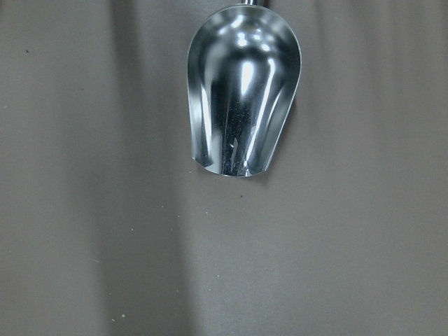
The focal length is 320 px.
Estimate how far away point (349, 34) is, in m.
0.309
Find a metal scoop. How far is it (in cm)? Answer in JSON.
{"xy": [245, 52], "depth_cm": 28.2}
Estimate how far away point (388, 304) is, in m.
0.318
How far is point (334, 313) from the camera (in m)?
0.319
